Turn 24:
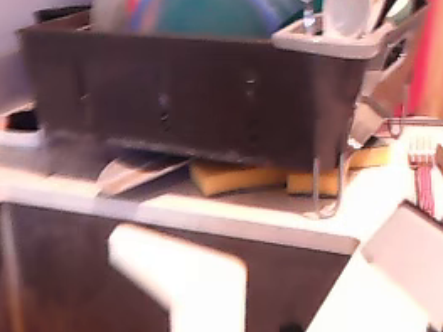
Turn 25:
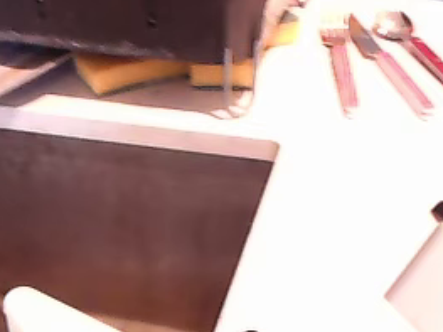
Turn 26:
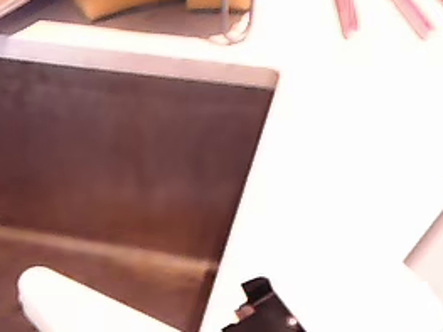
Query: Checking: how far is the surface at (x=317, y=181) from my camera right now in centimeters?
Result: 45.9 centimeters
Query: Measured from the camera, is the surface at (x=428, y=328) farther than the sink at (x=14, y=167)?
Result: no
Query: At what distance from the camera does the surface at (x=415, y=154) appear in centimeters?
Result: 48.2 centimeters
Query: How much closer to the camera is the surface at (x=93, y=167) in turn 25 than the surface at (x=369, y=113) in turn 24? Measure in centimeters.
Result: 16.8 centimeters
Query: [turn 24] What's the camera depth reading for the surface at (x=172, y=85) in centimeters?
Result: 71.3 centimeters
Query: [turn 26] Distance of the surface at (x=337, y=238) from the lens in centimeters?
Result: 41.8 centimeters
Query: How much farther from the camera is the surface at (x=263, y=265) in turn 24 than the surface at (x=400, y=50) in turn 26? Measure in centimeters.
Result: 12.4 centimeters
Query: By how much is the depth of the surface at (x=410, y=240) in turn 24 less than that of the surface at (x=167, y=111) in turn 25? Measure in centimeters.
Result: 34.9 centimeters
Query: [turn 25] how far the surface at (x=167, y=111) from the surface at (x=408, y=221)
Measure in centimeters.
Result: 21.8 centimeters
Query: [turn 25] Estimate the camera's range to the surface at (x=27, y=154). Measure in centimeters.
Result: 63.3 centimeters
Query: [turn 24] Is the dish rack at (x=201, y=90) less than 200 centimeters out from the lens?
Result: yes
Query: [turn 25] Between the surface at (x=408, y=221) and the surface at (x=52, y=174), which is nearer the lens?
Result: the surface at (x=408, y=221)
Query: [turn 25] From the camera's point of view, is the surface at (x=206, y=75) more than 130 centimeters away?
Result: no
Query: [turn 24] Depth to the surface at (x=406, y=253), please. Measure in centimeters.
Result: 26.1 centimeters
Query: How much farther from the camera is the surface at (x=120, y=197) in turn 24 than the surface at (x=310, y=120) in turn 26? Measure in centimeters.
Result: 25.4 centimeters
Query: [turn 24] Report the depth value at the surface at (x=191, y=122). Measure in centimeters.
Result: 72.6 centimeters
